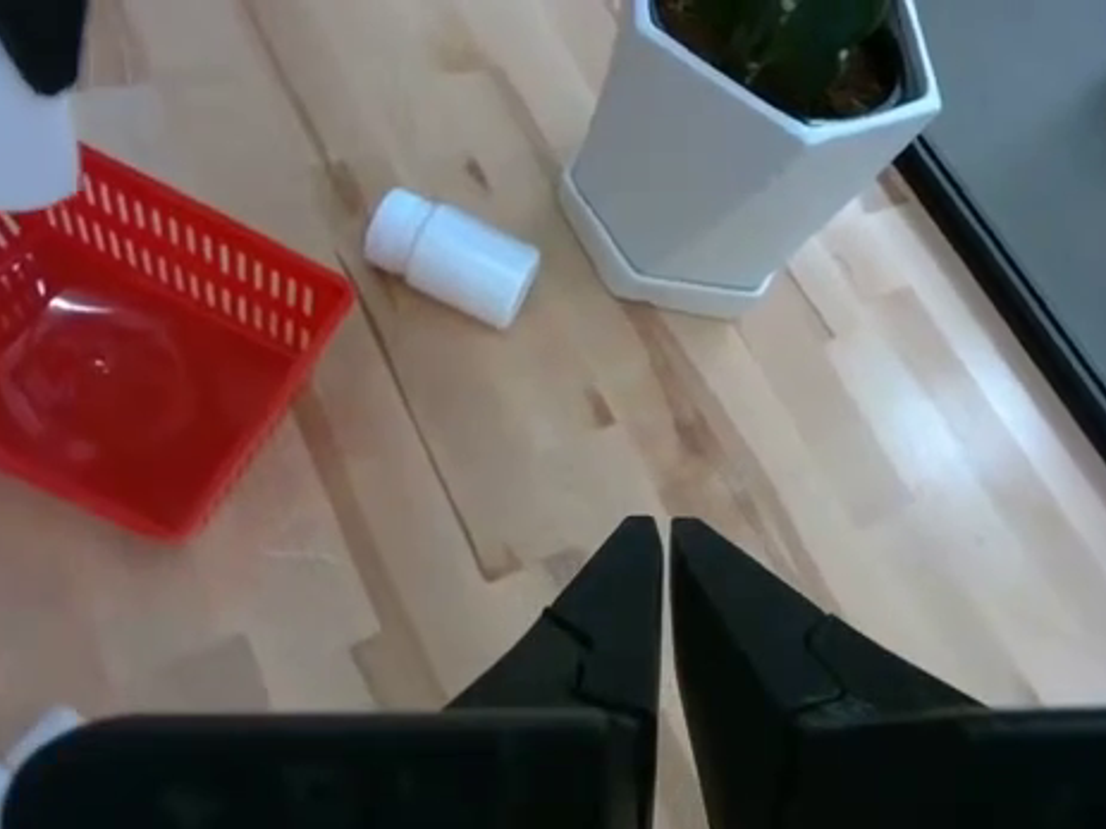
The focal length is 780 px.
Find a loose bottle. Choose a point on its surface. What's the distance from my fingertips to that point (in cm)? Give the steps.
Where the fingertips would meet: pixel (682, 558), depth ≈ 10.9 cm
Loose bottle: pixel (457, 256), depth ≈ 33.4 cm
Forward = object depth - fingertip depth = 33.4 - 10.9 = 22.5 cm
Right of the fingertips ≈ -7.5 cm
Down from the fingertips ≈ -9.1 cm
Straight-line distance = √(forward² + right² + down²) = √(22.5² + (-7.5)² + (-9.1)²) = 25.4 cm
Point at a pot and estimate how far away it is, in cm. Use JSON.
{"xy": [744, 154], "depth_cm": 29.2}
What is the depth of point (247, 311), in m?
0.314
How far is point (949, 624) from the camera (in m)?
0.372
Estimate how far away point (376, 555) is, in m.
0.306
